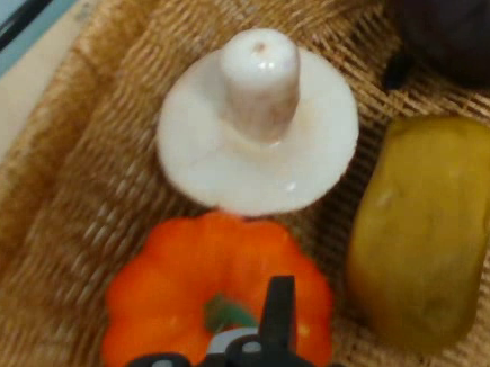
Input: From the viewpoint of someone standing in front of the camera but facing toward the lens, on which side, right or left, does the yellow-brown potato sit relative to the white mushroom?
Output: Left
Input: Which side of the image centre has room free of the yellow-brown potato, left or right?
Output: Left
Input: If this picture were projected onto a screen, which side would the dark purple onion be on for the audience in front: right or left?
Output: Right
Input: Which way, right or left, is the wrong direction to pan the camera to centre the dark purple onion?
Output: Left
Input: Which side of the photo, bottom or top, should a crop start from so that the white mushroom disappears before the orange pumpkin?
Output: Top
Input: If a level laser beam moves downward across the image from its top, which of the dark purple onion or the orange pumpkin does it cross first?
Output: The dark purple onion
